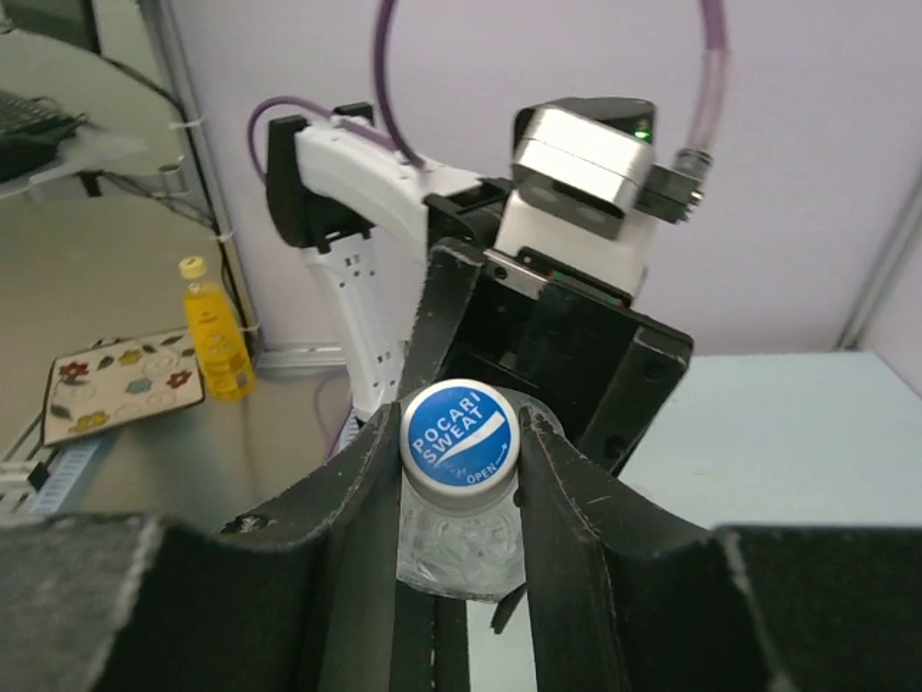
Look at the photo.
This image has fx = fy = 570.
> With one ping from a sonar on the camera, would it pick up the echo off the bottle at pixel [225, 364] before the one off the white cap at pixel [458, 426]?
No.
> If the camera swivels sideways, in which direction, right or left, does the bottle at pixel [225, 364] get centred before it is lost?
Left.
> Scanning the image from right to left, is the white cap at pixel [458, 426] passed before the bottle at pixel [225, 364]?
Yes.
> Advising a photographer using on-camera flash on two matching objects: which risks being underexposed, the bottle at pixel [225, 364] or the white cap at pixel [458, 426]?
The bottle.
